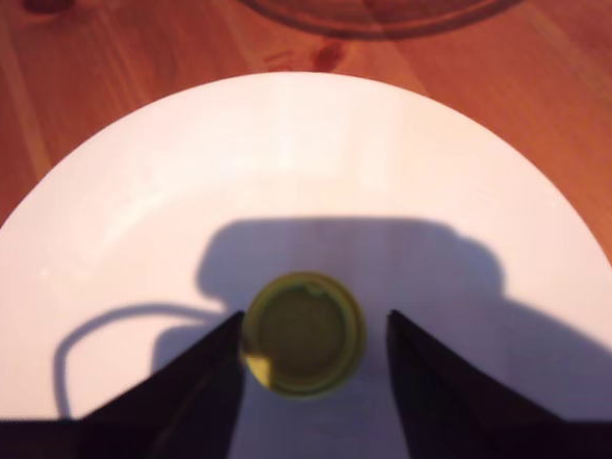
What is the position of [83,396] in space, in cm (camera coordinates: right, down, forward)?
(-6.9, 5.2, 15.0)

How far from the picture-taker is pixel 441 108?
0.151m

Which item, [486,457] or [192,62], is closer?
[486,457]

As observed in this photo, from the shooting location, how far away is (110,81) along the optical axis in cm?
19.7

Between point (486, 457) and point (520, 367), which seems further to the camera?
point (520, 367)

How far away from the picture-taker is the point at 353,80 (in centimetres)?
15.8

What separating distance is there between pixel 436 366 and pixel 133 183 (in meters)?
0.117

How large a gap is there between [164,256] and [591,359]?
0.429 feet

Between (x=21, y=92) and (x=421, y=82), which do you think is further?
(x=21, y=92)

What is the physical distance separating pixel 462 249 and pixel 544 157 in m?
0.049

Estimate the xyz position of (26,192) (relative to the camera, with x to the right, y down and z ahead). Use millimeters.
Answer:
(-108, -15, 186)

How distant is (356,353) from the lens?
0.380 feet

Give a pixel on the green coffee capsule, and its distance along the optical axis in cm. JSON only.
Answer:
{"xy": [303, 335], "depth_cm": 11.6}

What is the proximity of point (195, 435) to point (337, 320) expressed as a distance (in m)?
0.043

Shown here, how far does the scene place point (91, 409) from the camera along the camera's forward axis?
14.8 cm

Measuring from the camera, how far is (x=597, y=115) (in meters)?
0.165

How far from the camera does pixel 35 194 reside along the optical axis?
160 mm

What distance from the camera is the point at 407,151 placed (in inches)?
6.07
